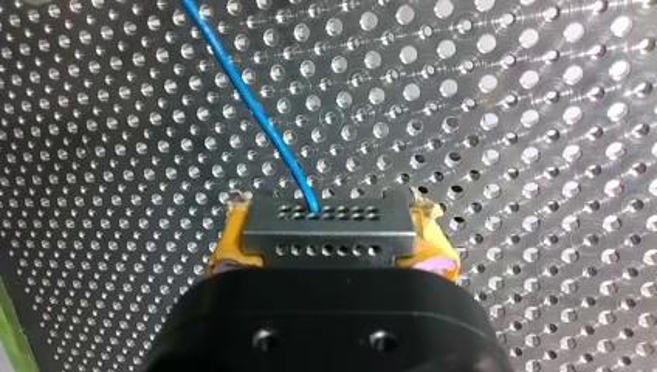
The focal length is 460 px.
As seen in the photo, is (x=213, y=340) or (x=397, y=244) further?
(x=397, y=244)

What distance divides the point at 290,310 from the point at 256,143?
0.775 ft

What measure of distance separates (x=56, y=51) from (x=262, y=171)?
0.573 feet

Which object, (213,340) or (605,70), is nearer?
(213,340)

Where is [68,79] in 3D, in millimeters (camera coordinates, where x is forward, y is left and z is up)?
(340, 188, 81)

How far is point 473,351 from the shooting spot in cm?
7.2

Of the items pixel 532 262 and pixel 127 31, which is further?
pixel 127 31

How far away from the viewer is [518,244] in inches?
10.70

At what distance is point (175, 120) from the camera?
1.055 feet

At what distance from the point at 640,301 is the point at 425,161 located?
143 millimetres

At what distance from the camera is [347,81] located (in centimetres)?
26.9

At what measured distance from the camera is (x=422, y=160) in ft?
0.90

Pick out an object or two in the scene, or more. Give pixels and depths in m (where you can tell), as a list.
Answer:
- cable (253, 99)
- connector (326, 222): 0.116 m

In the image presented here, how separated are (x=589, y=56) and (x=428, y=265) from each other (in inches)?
6.72

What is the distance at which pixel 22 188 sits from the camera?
40.4cm

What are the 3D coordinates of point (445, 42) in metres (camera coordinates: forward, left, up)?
(0.243, -0.062, 0.077)

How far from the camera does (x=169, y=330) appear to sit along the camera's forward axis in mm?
80

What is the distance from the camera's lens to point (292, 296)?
8.2 cm
